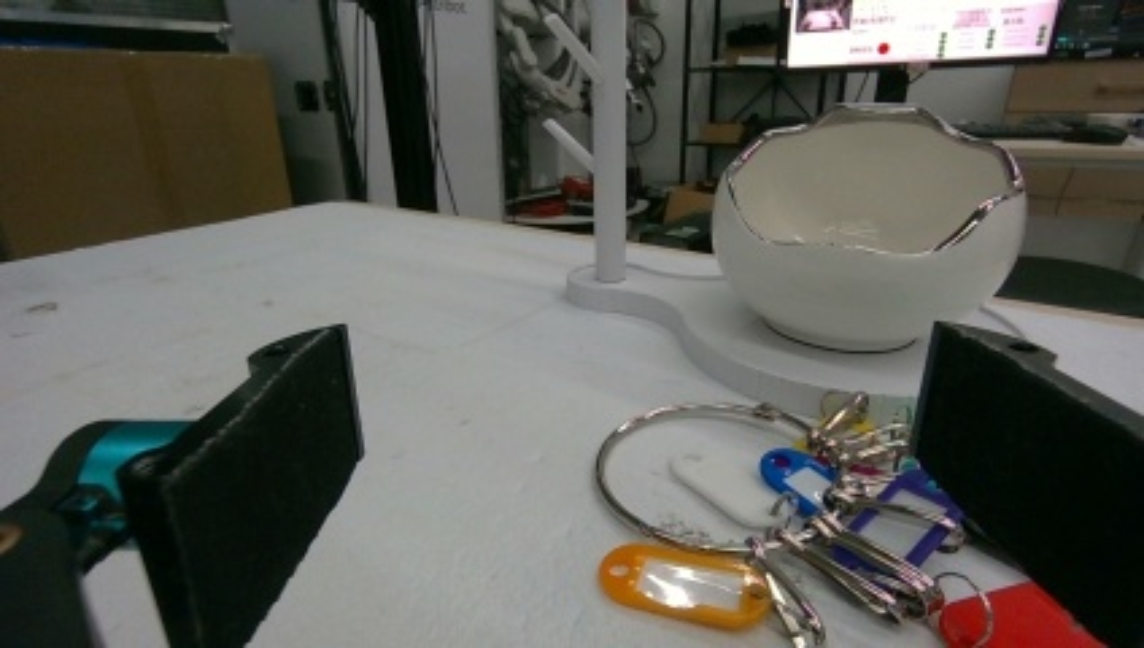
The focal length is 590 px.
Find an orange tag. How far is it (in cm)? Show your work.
Position in the image: (686, 584)
Edge pixels: (597, 573), (771, 599)
Apparent size = √((771 - 597)² + (599 - 573)²) = 176 px
Actual size ≈ 4.8 cm
Depth = focal length · actual size / apparent size = 590 · 4.8 / 176 = 16.1 cm
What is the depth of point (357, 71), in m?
1.773
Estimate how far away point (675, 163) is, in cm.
318.0
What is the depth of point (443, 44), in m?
2.315
